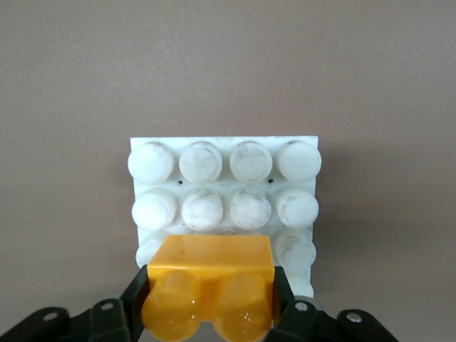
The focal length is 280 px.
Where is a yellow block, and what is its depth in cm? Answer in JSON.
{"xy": [214, 278], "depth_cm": 12.8}
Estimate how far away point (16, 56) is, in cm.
17.8
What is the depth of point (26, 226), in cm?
20.0
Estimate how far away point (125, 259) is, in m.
0.21
